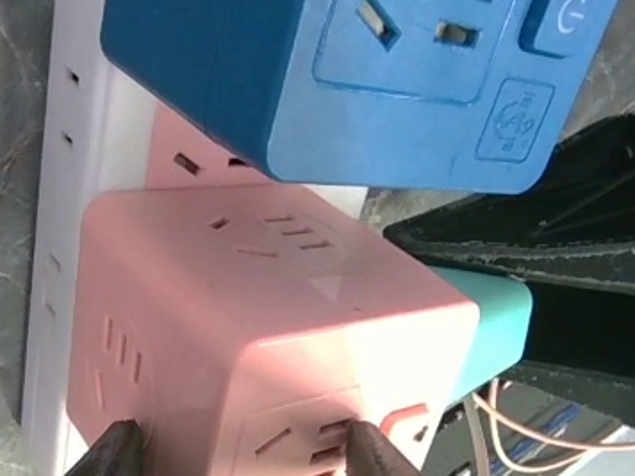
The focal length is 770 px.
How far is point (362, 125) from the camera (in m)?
0.101
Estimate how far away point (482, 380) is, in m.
0.200
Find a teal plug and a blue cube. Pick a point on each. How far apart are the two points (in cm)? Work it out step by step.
Teal plug: at (498, 293), depth ≈ 19.4 cm
Blue cube: at (368, 41), depth ≈ 9.5 cm
Difference across the image ≈ 5.3 cm
Depth difference = 19.4 - 9.5 = 9.9 cm
Straight-line distance = √(difference across the image² + depth difference²) = √(5.3² + 9.9²) = 11.2 cm
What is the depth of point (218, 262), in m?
0.133
